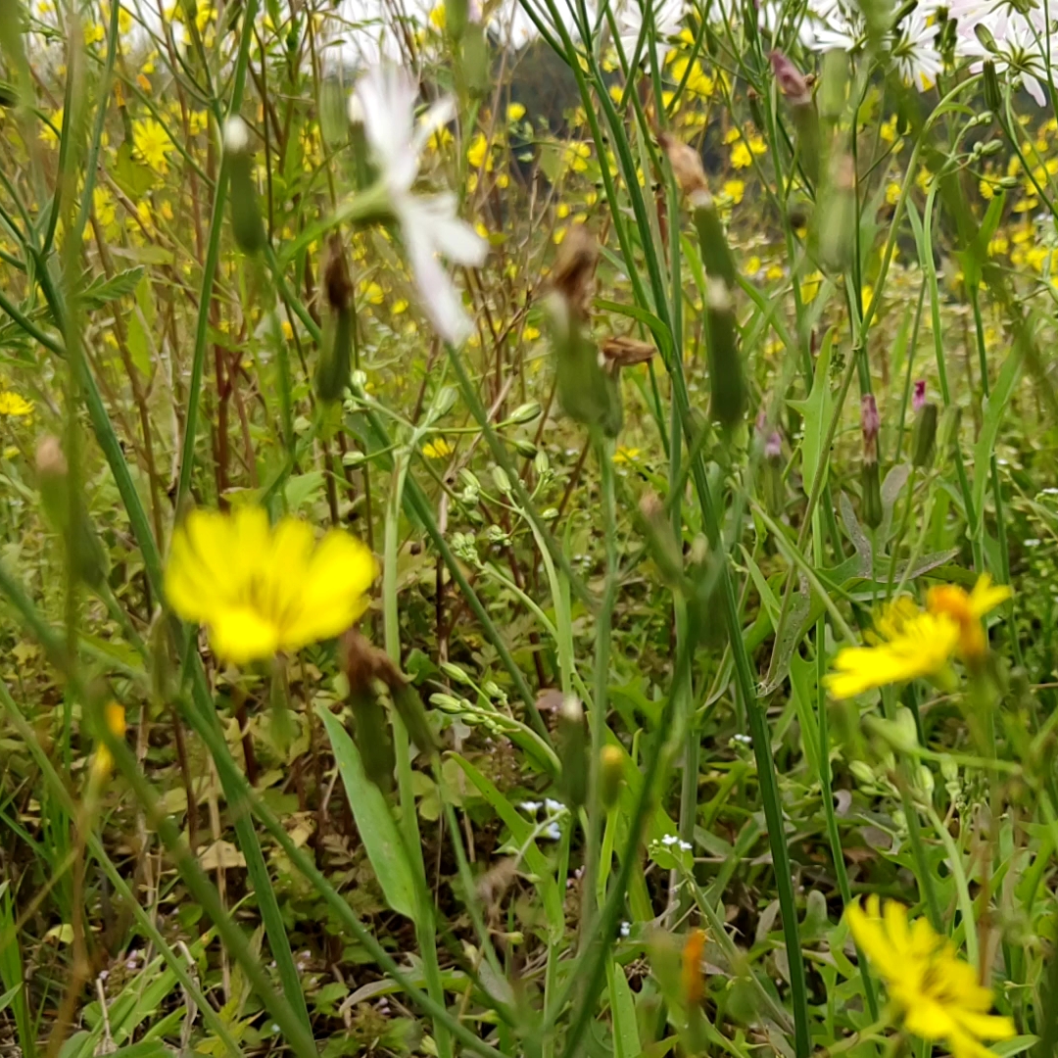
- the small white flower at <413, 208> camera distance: 15.7 cm
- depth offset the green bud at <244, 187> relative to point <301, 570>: 3.2 cm
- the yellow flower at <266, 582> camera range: 14.2 cm
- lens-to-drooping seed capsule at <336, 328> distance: 18.0 cm
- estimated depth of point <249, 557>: 14.2 cm
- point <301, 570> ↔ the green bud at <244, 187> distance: 5.5 cm
